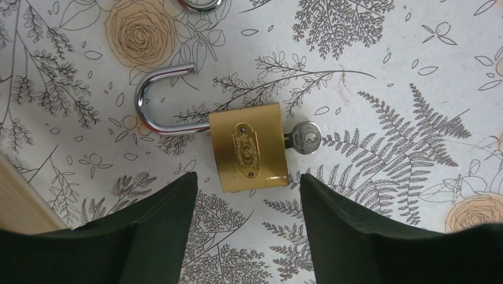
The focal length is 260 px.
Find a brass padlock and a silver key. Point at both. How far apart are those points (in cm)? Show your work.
Brass padlock: at (250, 142), depth ≈ 13.7 cm
Silver key: at (302, 139), depth ≈ 14.5 cm
Difference in the image plane ≈ 3.0 cm
Depth difference = 14.5 − 13.7 = 0.8 cm
Distance = √(difference in the image plane² + depth difference²) = √(3.0² + 0.8²) = 3.1 cm
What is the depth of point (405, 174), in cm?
15.7
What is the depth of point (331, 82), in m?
0.142
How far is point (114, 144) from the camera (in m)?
0.160
